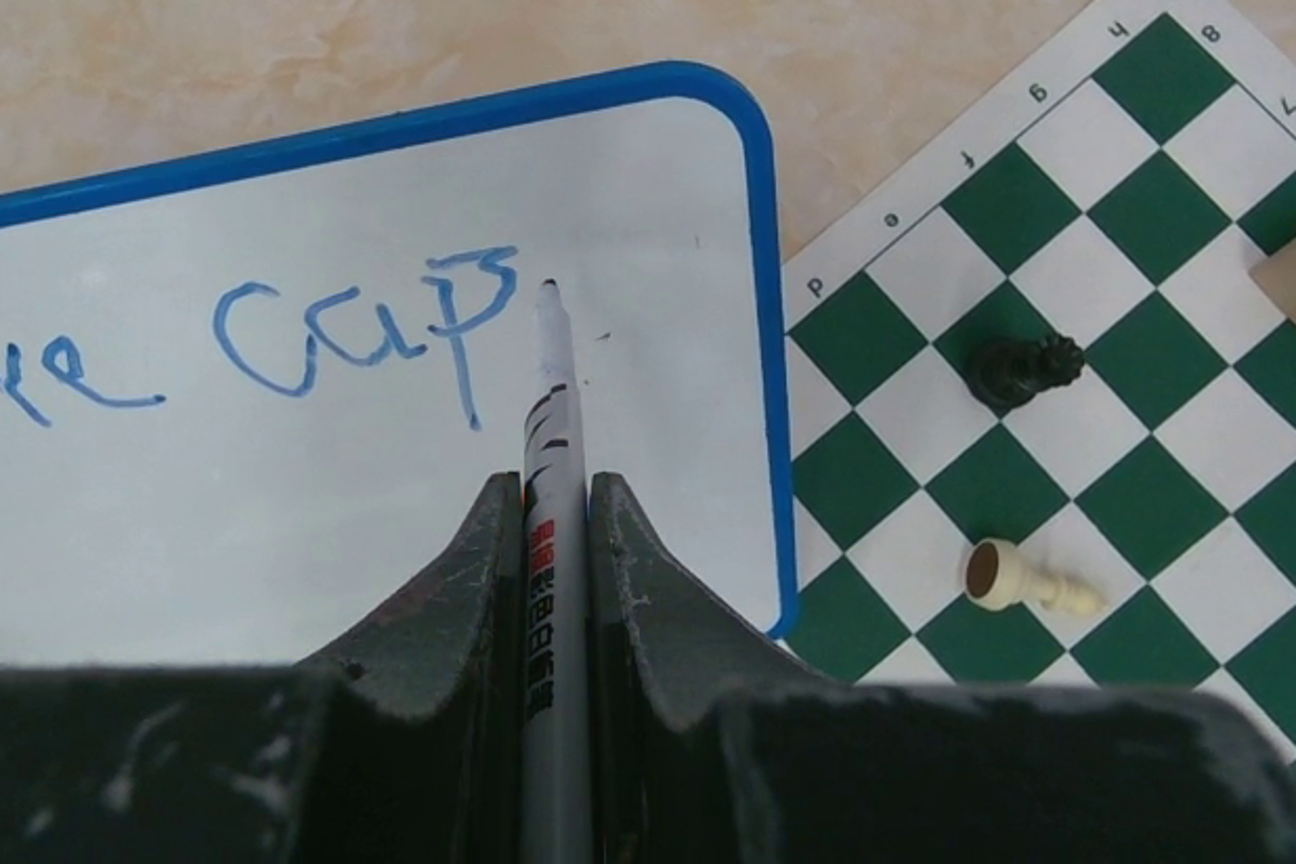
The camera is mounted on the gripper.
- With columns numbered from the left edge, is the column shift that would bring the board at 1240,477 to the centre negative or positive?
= negative
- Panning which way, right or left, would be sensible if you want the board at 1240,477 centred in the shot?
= right
